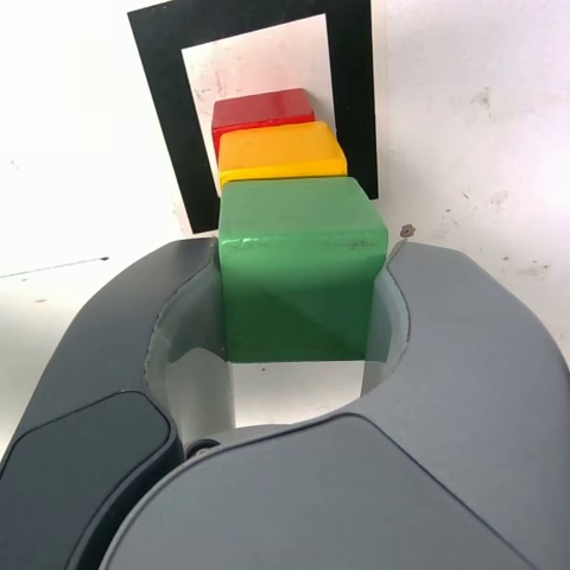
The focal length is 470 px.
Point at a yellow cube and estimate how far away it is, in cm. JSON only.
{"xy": [304, 149], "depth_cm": 15.2}
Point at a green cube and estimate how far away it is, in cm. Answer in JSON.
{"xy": [302, 240], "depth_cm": 10.2}
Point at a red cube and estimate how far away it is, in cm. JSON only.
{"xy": [280, 107], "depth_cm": 18.6}
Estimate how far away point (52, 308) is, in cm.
28.0
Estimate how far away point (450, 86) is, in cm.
20.2
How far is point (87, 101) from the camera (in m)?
0.21
